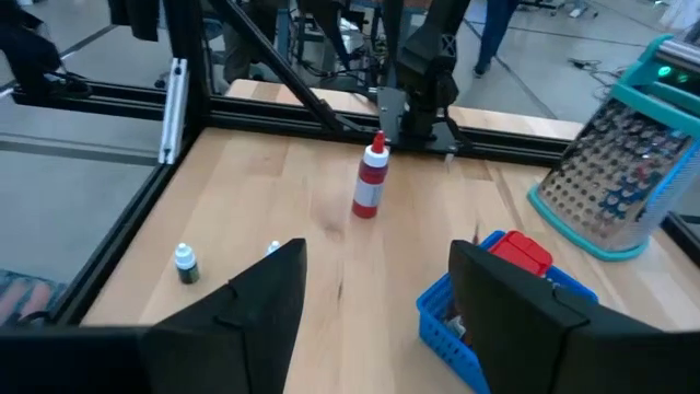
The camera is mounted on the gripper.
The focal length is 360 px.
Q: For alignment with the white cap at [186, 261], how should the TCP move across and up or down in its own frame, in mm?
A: 166 millimetres left, then 122 millimetres down
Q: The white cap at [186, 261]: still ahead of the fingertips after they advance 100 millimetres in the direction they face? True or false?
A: true
